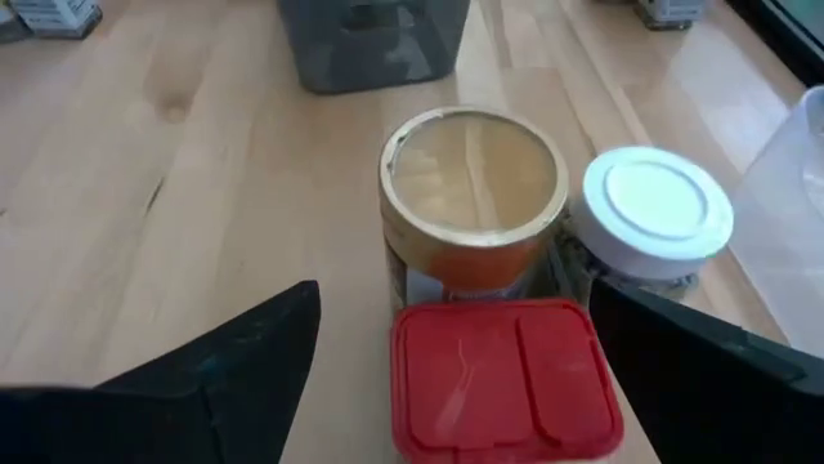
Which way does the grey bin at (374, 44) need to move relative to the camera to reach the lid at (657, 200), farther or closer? Closer.
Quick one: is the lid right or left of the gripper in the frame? Right.
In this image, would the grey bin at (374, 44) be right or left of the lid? Left.
